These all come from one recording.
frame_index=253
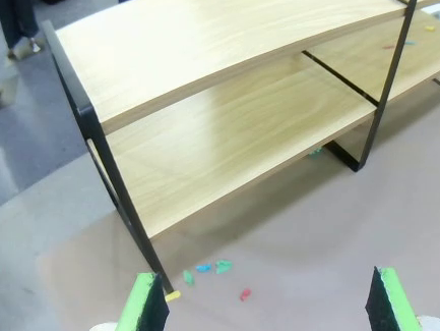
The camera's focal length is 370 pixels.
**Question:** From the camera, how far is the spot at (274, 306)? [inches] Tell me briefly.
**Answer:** The spot at (274, 306) sits about 20.1 inches away.

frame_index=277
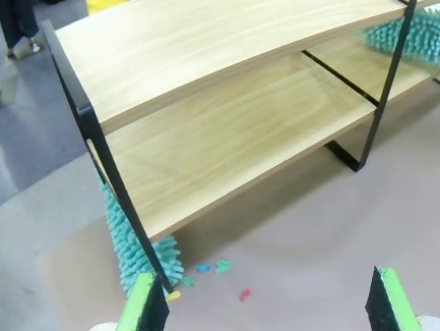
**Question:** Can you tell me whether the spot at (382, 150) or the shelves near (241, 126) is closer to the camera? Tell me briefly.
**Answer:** The shelves near (241, 126) is closer to the camera.

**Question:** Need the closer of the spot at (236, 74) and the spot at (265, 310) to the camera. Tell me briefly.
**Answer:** Closer: the spot at (236, 74)

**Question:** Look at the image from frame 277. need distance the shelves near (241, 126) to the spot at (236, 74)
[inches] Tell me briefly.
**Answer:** Just about 7.9 inches.

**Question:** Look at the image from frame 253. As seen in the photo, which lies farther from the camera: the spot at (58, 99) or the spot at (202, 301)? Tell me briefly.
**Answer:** The spot at (58, 99) is more distant.

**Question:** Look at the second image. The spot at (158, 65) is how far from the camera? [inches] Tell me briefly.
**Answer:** 12.8 inches.

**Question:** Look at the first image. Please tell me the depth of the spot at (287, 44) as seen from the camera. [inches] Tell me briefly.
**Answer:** Looks like 13.3 inches.

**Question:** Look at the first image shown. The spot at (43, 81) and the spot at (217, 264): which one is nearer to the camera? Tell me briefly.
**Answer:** The nearer one is the spot at (217, 264).

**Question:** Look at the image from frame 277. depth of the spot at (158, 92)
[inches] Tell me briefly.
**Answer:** Somewhere near 11.9 inches.

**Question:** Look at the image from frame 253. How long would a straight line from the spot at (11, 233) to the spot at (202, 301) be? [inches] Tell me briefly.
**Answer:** It's about 46.9 inches.

